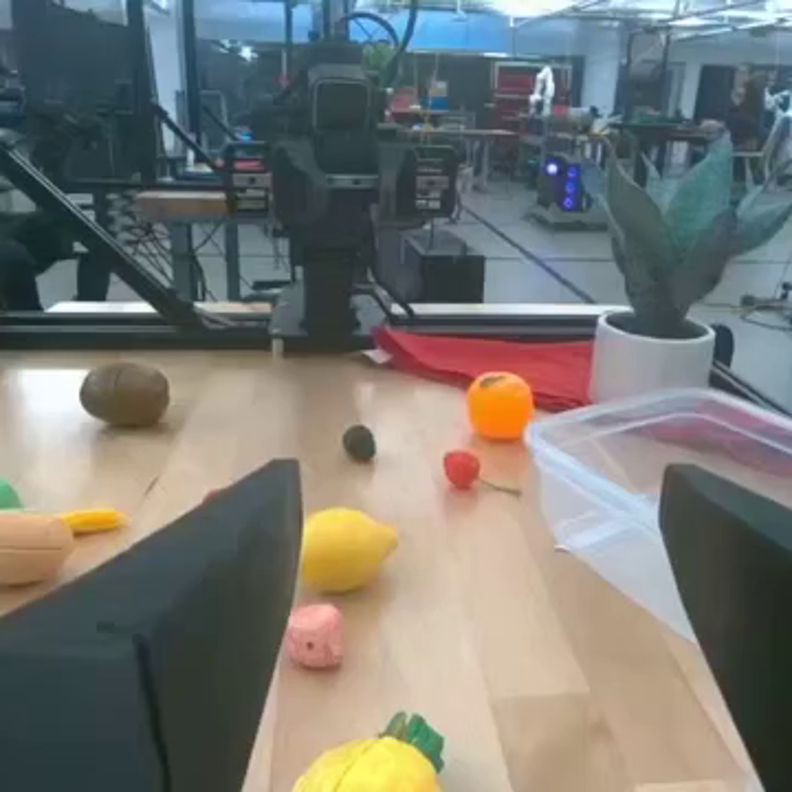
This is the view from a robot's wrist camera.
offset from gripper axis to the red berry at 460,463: right 2.2 centimetres and down 16.2 centimetres
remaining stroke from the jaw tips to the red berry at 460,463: 34.3 centimetres
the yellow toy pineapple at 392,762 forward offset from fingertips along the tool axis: 8.4 centimetres
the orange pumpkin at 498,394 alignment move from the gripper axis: right 5.4 centimetres and down 14.1 centimetres
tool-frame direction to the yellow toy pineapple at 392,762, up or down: down
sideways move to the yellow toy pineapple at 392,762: left 1.7 centimetres
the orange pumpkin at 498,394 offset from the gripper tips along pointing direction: 41.9 centimetres
